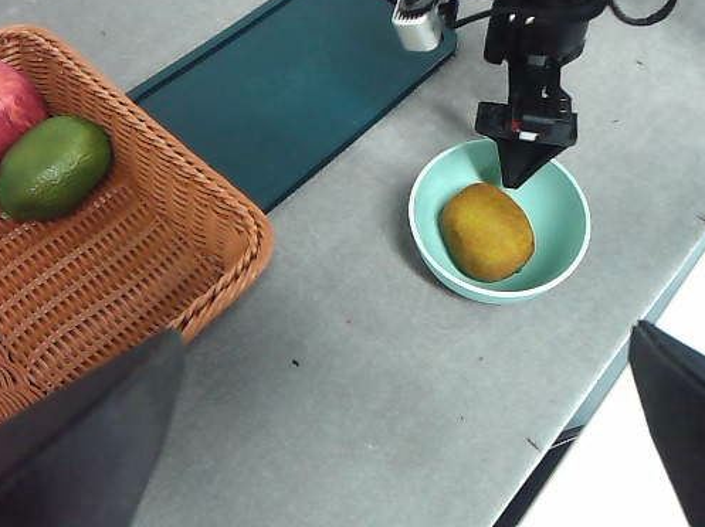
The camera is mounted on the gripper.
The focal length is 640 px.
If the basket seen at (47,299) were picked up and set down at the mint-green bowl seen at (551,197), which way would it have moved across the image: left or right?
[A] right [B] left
[A] right
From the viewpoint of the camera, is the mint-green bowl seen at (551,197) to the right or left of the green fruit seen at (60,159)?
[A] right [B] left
[A] right
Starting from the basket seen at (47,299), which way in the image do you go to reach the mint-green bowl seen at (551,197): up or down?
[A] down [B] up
[B] up
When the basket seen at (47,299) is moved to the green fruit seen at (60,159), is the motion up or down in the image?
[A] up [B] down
[A] up
